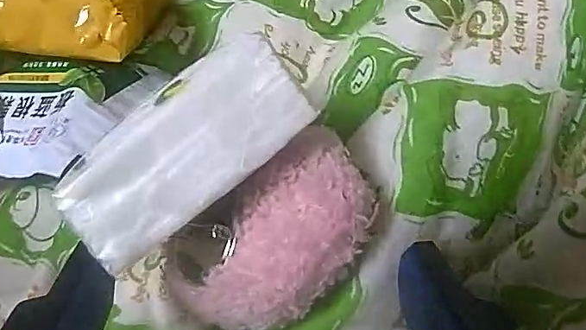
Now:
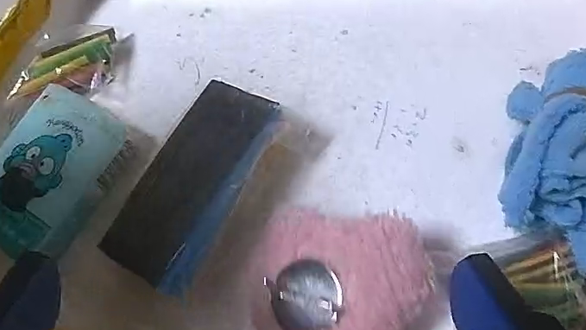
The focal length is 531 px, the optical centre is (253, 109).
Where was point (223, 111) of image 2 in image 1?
out of view
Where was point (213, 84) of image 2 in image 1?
out of view
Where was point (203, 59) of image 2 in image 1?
out of view
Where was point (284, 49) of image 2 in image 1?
out of view
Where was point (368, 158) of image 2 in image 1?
out of view
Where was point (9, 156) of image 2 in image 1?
out of view
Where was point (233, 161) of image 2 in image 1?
out of view
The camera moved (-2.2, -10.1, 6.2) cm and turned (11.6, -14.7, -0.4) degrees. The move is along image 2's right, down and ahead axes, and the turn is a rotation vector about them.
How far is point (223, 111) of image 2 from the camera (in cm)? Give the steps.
Same point in image 1: out of view, so can't triangulate
Estimated depth ≈ 19.6 cm
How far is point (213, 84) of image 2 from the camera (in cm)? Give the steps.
Same point in image 1: out of view, so can't triangulate
Estimated depth ≈ 20.6 cm
